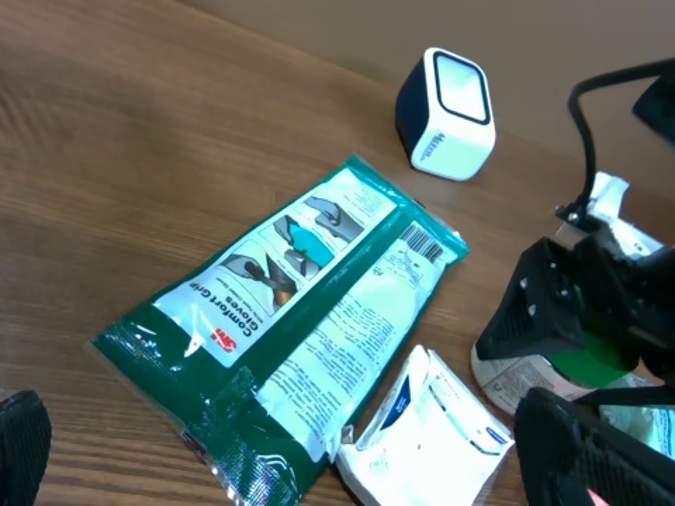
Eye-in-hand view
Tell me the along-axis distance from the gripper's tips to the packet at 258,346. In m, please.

~0.150 metres

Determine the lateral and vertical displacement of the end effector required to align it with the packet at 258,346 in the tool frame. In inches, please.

left by 0.6 inches, then down by 3.8 inches

